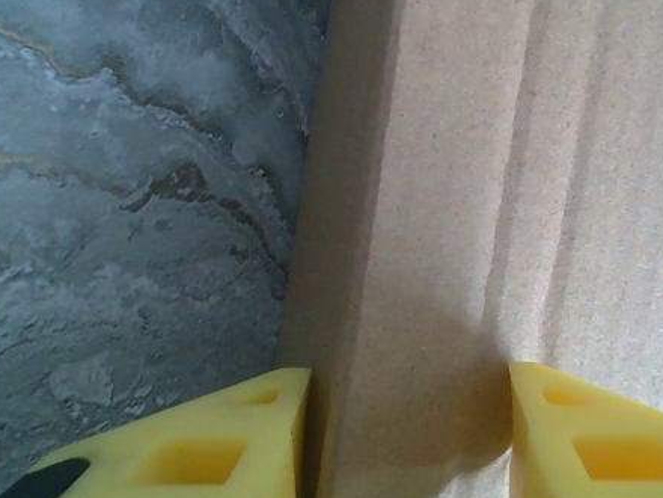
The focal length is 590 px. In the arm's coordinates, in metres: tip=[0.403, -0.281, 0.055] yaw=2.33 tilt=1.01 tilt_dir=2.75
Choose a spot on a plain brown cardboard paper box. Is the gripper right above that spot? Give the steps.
Plain brown cardboard paper box: at (591, 156)
Going straight down, the gripper lands at: (407, 401)
Offset right in the image ≈ 0.027 m
Offset up in the image ≈ 0.038 m
Image right, in the arm's axes = (cos(yaw), sin(yaw)) = (cos(2.33), sin(2.33)) = (-0.688, 0.725)
Image up, in the arm's axes = (-sin(yaw), cos(yaw)) = (-0.725, -0.688)
Move = offset right × image right + offset up × image up = 0.027 × (-0.688, 0.725) + 0.038 × (-0.725, -0.688) = (-0.046, -0.007) m
New position = tip + move = (0.403, -0.281) + (-0.046, -0.007) = (0.357, -0.288) m
Length of the move = √((-0.046)² + (-0.007)²) = 0.047 m
Lined up (within 0.02 m)? 0.047 ≥ 0.02, so no
